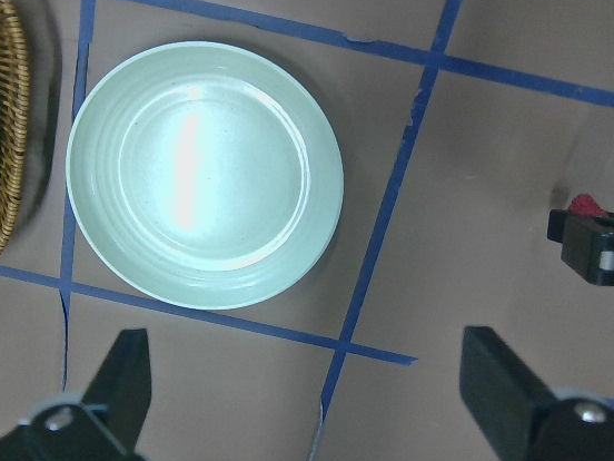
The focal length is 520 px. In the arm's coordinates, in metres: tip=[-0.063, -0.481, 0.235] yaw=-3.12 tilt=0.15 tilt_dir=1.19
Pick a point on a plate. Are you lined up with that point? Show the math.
Plate: at (205, 164)
Where the gripper would land: (307, 161)
Error right in the picture ~ -0.076 m
Error up in the picture ~ -0.003 m
Picture right, in the arm's axes = (cos(yaw), sin(yaw)) = (cos(-3.12), sin(-3.12)) = (-1.000, -0.022)
Picture up, in the arm's axes = (-sin(yaw), cos(yaw)) = (0.022, -1.000)
Move = error right * picture right + error up * picture up = -0.076 * (-1.000, -0.022) + (-0.003) * (0.022, -1.000) = (0.076, 0.005) m
New position = tip + move = (-0.063, -0.481) + (0.076, 0.005) = (0.013, -0.476) m
Distance to move = sqrt(0.076**2 + 0.005**2) = 0.076 m
Lined up (within 0.02 m)? 0.076 >= 0.02, so no
